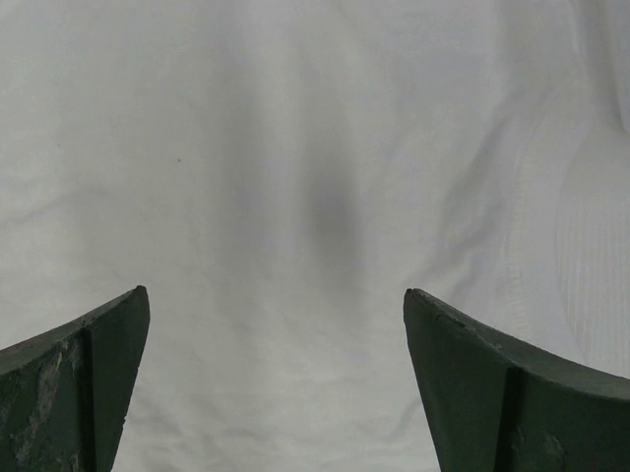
How far away does the point at (x=148, y=96) sit from the point where this was shot? Give it in mm. Tell me briefly.
The point at (x=148, y=96) appears at a camera distance of 226 mm.
what is distance between the point at (x=231, y=221) and the point at (x=182, y=36)
Give it in mm. Tell me briefly.
The 3D distance between the point at (x=231, y=221) and the point at (x=182, y=36) comes to 103 mm.
How far is it from the point at (x=117, y=150) over to the point at (x=31, y=29)? Give it in mm. Tell me briefly.
The point at (x=117, y=150) and the point at (x=31, y=29) are 82 mm apart.
Distance of the point at (x=117, y=150) from the lens? Give it in mm. Tell me briefly.
The point at (x=117, y=150) appears at a camera distance of 228 mm.
